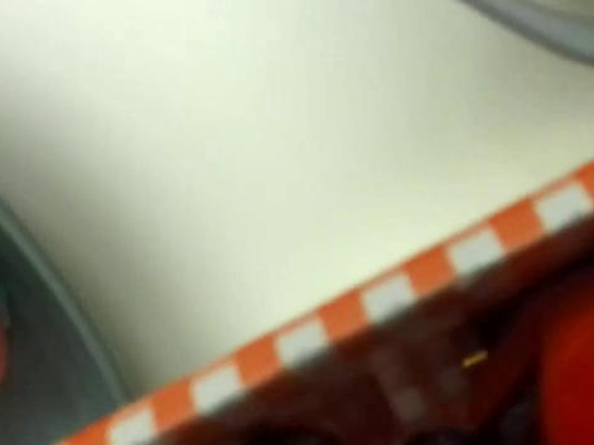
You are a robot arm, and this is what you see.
Find the distance between the spot at pixel (550, 22) and the camera. Measure in mm.
Answer:
117
Find the distance between the spot at pixel (192, 58) and the camera. Measure in mm.
Answer:
202
Find the distance between the spot at pixel (407, 47) and the camera. Measure in mm.
Answer:
195
Find the distance between the spot at pixel (487, 97) and the camera. Measure in mm.
Answer:
194
Find the distance between the spot at pixel (561, 44) and the camera. Measure in mm.
Answer:
118
